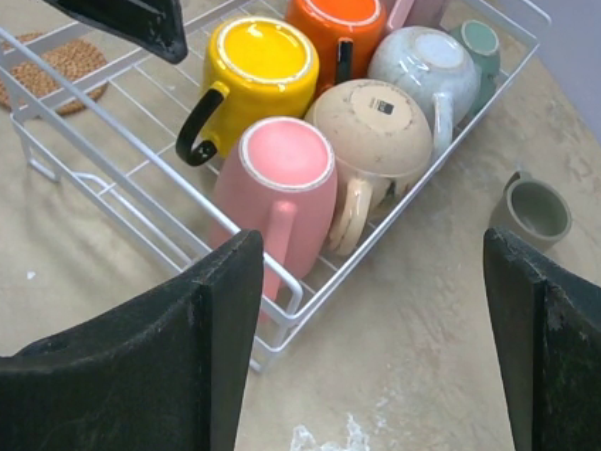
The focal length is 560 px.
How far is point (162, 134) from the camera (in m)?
0.49
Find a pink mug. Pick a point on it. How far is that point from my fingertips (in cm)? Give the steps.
Where the fingertips would meet: at (372, 238), depth ≈ 15.0 cm
Pink mug: at (277, 185), depth ≈ 31.8 cm
Forward = object depth − fingertip depth = 31.8 − 15.0 = 16.8 cm
Right of the fingertips ≈ -5.6 cm
Down from the fingertips ≈ -1.2 cm
Straight-line distance = √(forward² + right² + down²) = √(16.8² + (-5.6)² + (-1.2)²) = 17.7 cm
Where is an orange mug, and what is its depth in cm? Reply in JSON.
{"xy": [340, 14], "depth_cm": 45.9}
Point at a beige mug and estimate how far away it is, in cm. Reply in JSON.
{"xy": [374, 125], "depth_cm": 38.9}
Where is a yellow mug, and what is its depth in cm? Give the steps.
Position in the image: (261, 65)
Edges: (203, 82), (303, 115)
Apparent size = √((303 − 203)² + (115 − 82)²) = 105 px
Physical size ≈ 7.6 cm
Depth = focal length × physical size ÷ apparent size = 560 × 7.6 ÷ 105 = 40.5 cm
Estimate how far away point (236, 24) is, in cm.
41.3
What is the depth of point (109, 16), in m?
0.29
